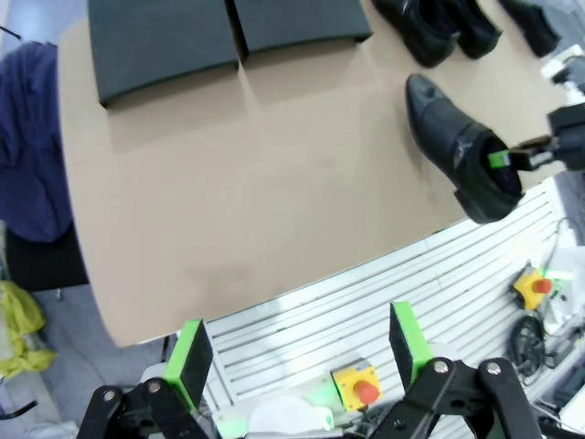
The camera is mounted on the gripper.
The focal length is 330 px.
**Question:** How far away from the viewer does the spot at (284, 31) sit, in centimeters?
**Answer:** 45

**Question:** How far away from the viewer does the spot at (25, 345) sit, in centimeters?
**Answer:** 100

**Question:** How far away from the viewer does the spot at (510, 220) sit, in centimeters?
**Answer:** 72

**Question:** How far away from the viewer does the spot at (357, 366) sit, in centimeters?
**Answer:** 58

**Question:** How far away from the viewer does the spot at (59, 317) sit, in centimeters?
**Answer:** 119

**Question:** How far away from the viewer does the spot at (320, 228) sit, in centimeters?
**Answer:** 49

